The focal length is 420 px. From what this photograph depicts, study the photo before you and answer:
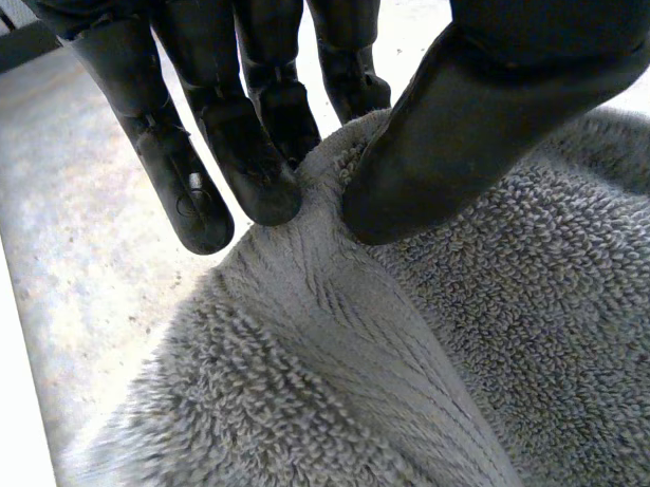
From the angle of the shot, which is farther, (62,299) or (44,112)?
(44,112)

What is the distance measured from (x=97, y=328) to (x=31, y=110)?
2.135 feet

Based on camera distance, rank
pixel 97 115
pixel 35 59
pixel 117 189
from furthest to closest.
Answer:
1. pixel 35 59
2. pixel 97 115
3. pixel 117 189

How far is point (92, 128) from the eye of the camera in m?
0.878

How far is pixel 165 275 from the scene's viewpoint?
24.99 inches

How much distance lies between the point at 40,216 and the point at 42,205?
0.027 m

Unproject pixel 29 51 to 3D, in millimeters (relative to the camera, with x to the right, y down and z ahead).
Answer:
(-771, -502, 1079)

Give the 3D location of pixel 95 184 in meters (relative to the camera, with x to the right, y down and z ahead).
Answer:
(-0.432, -0.111, 0.779)

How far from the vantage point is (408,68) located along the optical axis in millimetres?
835

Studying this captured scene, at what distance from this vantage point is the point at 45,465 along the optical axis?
51.2cm

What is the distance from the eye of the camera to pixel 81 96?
95.7cm

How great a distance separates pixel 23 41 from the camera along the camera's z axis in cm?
107.0

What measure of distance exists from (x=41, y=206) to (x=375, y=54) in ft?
2.382

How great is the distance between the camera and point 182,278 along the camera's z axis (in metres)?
0.626

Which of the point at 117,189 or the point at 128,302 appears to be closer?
the point at 128,302

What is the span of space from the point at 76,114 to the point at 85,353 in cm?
59.3

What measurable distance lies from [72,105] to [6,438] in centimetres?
72.2

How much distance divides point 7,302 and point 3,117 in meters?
0.535

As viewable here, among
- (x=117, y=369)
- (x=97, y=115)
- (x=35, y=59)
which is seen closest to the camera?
(x=117, y=369)

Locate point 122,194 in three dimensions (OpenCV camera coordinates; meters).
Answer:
(-0.367, -0.088, 0.750)

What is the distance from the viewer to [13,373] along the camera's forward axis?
22.78 inches

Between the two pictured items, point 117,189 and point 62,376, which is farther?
point 117,189

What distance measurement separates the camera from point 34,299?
0.651m
